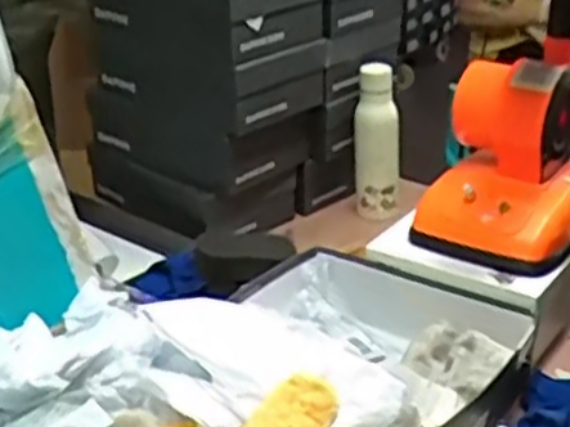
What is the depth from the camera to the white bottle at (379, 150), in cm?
136.7
